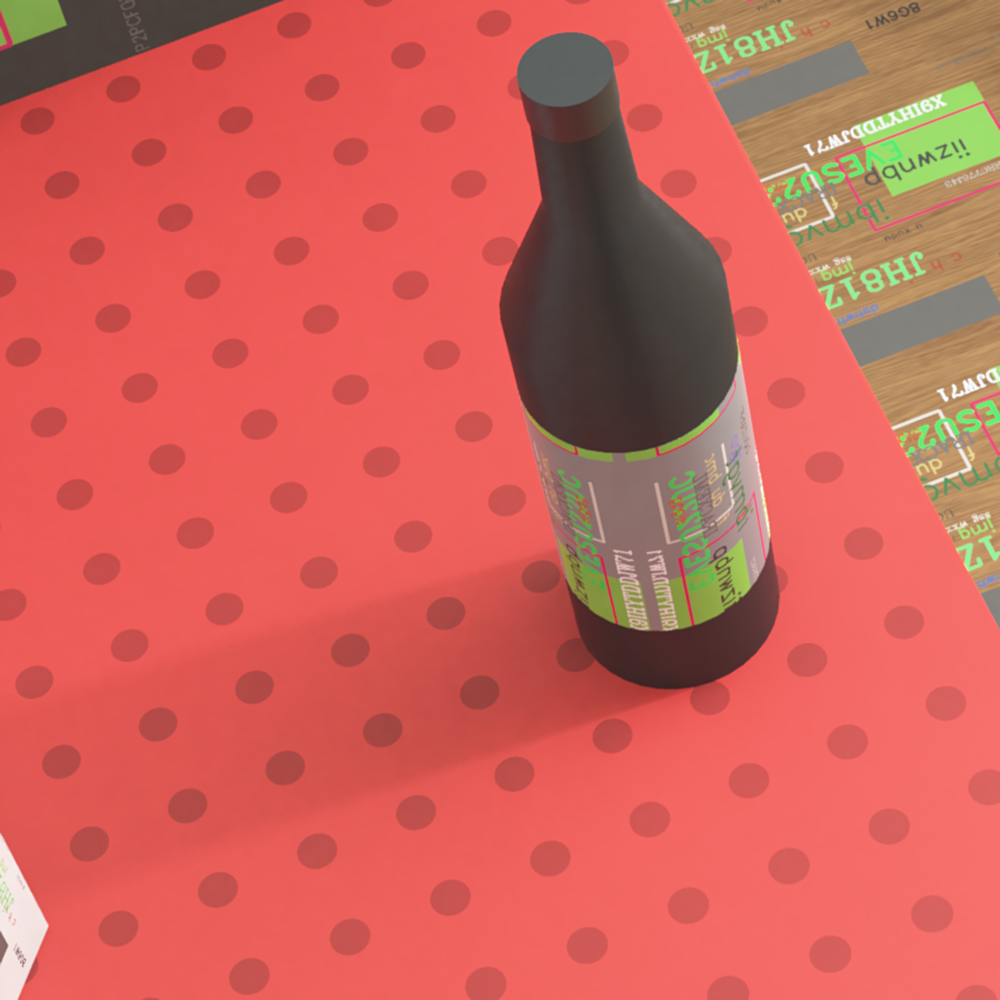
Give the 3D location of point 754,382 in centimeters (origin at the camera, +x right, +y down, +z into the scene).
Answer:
(9.7, -4.5, 148.6)

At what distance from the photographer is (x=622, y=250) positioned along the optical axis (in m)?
1.237

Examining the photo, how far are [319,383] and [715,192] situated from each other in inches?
6.90

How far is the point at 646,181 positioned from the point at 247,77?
0.596ft

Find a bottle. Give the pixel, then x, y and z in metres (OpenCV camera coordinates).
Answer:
[633, 395], at (0.043, -0.034, 1.266)

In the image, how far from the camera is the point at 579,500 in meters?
1.325

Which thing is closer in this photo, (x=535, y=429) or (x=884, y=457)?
(x=535, y=429)

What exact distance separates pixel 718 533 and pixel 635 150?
264mm

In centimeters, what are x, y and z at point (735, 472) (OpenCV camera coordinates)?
(8.1, -0.9, 133.1)

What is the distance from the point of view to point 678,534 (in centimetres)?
133.4

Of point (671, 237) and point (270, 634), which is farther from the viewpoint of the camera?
point (270, 634)

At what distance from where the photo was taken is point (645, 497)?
1313 mm

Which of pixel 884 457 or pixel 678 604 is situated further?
pixel 884 457

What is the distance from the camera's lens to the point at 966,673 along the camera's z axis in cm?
139.9

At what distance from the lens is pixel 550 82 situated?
118.8cm

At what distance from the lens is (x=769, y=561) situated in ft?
4.588

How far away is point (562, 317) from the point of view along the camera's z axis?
1.253 metres

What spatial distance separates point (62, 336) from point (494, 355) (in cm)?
17.7
